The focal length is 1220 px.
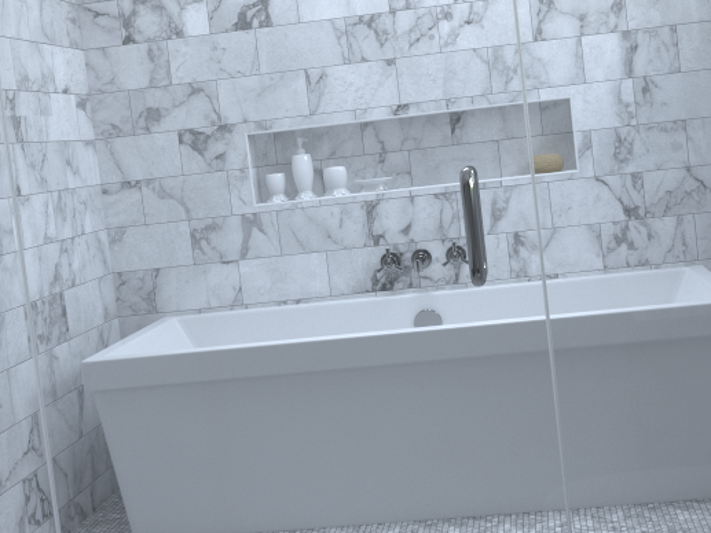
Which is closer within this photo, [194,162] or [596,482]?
[596,482]

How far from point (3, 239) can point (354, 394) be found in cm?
175

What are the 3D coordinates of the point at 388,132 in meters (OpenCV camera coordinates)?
(0.17, -0.68, 6.14)

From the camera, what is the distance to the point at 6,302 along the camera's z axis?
17.5ft

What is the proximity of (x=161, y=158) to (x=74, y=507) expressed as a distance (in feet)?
5.88

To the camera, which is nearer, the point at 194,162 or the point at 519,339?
the point at 519,339

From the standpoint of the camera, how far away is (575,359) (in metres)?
5.00

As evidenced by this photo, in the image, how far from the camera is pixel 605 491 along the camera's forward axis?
491 centimetres

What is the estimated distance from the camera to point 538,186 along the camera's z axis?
593 cm

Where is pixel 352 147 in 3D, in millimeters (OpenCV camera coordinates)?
(-13, -601, 6139)

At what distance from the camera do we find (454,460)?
491cm

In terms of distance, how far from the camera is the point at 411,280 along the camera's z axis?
583cm

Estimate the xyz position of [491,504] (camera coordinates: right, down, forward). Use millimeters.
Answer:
(543, 948, 4879)

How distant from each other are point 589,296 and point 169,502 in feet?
7.06

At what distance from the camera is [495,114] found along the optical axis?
613 centimetres

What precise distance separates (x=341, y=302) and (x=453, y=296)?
20.8 inches

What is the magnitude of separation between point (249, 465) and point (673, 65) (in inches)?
116

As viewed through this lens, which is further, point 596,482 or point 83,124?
point 83,124

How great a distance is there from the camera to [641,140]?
19.7ft

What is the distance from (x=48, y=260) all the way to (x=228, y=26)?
61.6 inches

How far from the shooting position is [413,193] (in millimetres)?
5943
